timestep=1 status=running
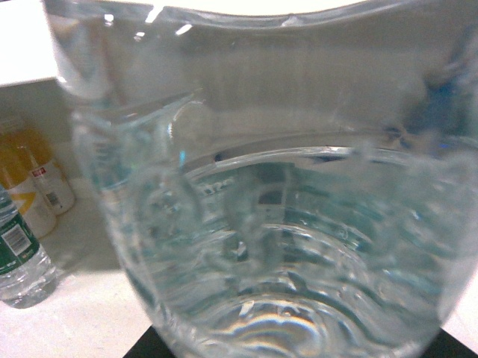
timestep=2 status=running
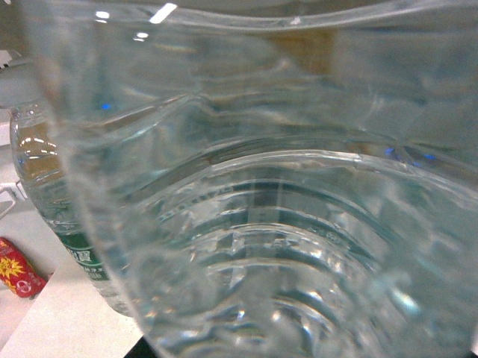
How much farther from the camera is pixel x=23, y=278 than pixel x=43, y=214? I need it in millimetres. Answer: Looks like 418 millimeters.
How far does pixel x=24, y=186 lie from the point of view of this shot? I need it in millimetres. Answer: Looks like 202 millimeters.
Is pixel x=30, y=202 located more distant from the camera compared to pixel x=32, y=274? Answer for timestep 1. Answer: yes
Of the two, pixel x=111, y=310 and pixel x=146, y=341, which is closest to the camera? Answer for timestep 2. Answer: I'd say pixel x=146, y=341.
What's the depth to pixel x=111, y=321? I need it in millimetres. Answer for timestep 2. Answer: I'd estimate 286 millimeters.
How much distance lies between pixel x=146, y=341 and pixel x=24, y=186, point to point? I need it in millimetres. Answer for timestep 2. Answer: The distance is about 174 millimeters.
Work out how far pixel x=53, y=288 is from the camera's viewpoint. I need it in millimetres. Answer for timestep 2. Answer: Depth: 336 millimeters.
